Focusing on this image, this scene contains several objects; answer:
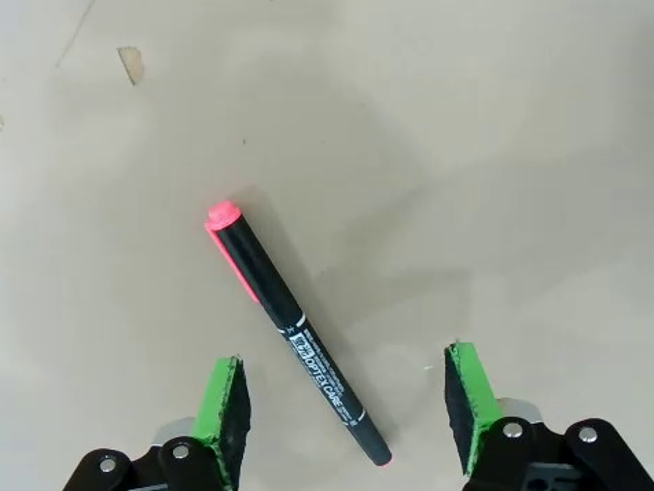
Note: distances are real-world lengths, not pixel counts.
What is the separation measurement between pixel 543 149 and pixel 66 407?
0.723ft

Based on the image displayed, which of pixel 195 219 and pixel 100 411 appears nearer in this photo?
pixel 195 219

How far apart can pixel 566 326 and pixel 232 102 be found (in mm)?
157

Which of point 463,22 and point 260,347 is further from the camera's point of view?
point 260,347

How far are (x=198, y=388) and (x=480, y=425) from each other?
0.404 feet

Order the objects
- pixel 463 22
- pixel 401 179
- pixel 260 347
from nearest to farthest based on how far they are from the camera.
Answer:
pixel 463 22, pixel 401 179, pixel 260 347

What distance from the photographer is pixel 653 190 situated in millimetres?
167

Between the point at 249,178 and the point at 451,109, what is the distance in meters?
0.068

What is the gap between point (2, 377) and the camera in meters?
0.185

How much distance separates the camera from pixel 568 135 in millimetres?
156

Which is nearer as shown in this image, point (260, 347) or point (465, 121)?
point (465, 121)

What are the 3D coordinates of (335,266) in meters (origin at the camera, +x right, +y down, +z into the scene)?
(0.003, 0.007, 0.171)

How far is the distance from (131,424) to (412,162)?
0.525ft

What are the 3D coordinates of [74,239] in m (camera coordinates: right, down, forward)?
(-0.089, -0.002, 0.161)

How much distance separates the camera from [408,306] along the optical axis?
0.180 metres

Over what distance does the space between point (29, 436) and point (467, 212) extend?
0.223m

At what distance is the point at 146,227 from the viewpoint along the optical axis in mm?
161

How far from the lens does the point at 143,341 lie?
18.0cm

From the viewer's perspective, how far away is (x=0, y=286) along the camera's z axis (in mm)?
167

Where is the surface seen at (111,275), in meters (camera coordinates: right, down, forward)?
(-0.077, 0.011, 0.168)

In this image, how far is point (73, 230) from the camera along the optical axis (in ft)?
0.524

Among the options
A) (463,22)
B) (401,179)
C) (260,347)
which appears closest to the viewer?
(463,22)

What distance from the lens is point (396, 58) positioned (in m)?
0.144
